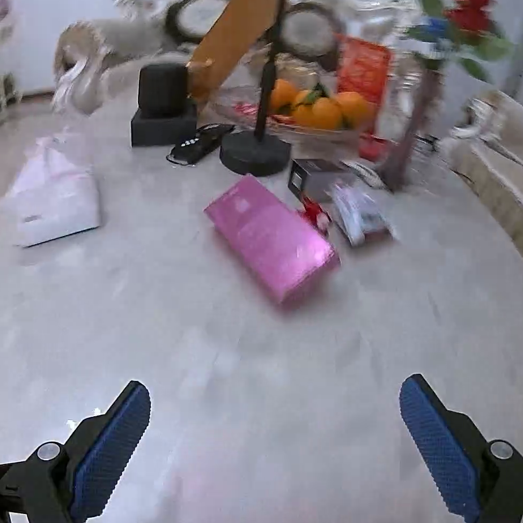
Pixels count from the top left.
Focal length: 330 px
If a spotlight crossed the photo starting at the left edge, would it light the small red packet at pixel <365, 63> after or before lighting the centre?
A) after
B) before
A)
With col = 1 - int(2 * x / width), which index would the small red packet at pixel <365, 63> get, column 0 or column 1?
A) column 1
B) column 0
B)
